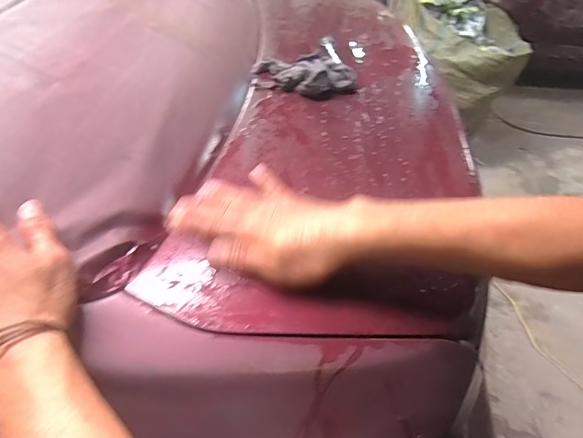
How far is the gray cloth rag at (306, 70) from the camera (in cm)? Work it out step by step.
Edges: (251, 84), (335, 53)
True span ≈ 15.2 cm
Span in pixels = √((335 − 251)² + (84 − 53)²) = 90 px
Focal length ≈ 390 px
Distance from the camera = focal length × true span ÷ span in pixels = 390 × 15.2 ÷ 90 = 65.9 cm
